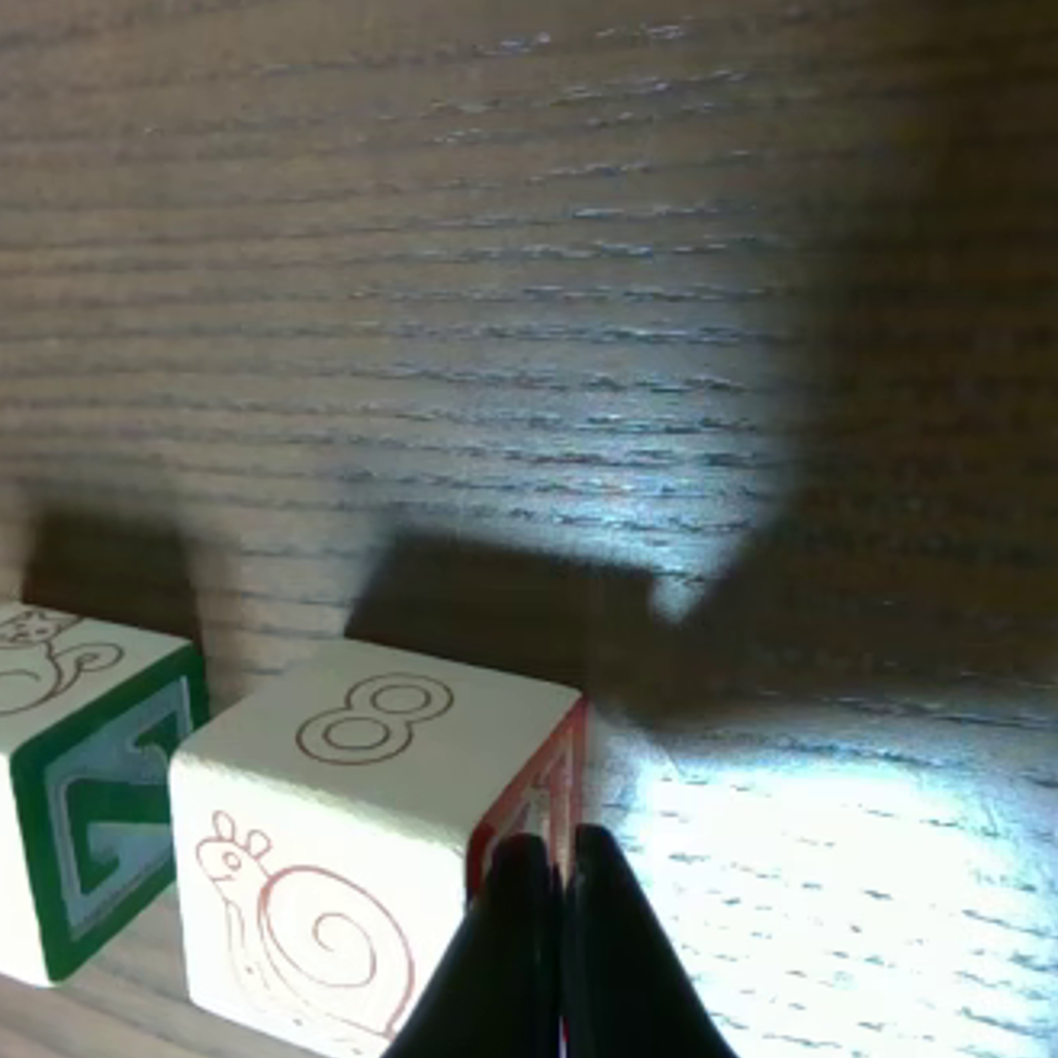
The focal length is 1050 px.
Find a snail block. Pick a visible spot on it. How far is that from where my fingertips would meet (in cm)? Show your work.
Where the fingertips would meet: pixel (538, 918), depth ≈ 9.5 cm
Snail block: pixel (403, 754), depth ≈ 9.8 cm
Ahead = object depth - fingertip depth = 9.8 - 9.5 = 0.3 cm
Right of the fingertips ≈ -1.3 cm
Down from the fingertips ≈ -1.4 cm
Straight-line distance = sqrt(ahead^2 + right^2 + down^2) = sqrt(0.3^2 + (-1.3)^2 + (-1.4)^2) = 1.9 cm
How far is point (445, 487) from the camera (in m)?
0.11
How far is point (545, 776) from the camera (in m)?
0.10
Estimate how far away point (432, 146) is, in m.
0.10
